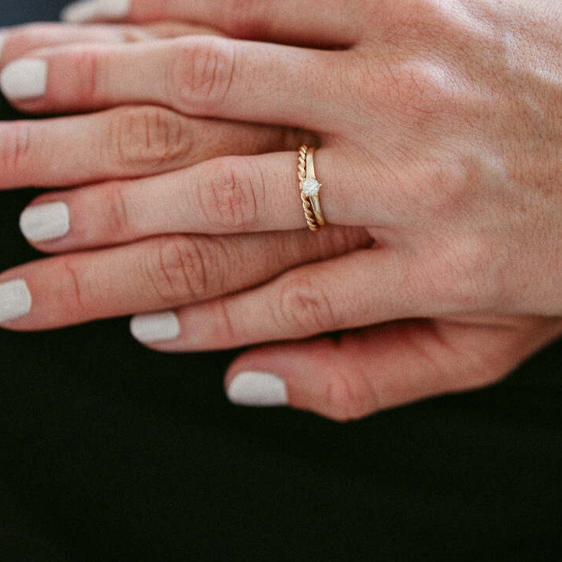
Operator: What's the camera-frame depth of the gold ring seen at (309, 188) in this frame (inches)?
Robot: 8.2 inches
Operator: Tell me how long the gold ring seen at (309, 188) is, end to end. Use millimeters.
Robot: 18 millimeters
